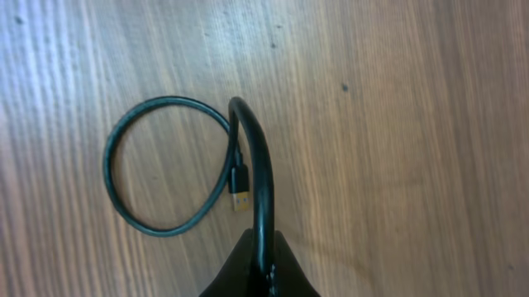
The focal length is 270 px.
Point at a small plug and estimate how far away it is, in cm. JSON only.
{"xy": [240, 180], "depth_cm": 19.6}
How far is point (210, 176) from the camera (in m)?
0.20
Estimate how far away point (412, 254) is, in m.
0.22
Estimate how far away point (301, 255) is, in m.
0.21
